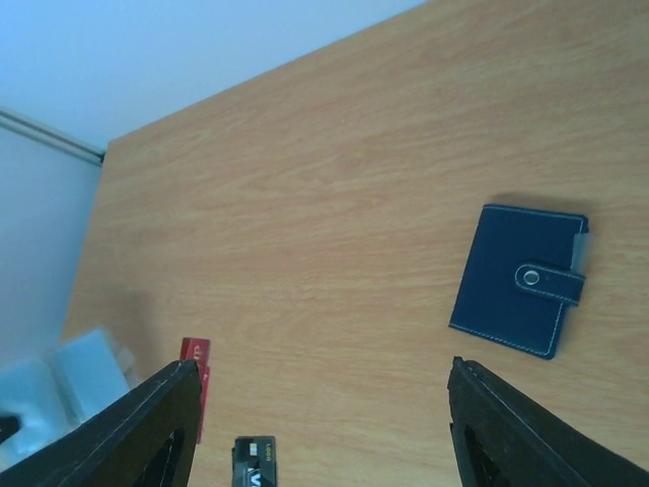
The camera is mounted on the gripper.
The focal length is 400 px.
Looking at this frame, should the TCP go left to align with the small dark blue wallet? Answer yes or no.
no
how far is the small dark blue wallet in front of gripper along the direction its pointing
It's 6.9 in.
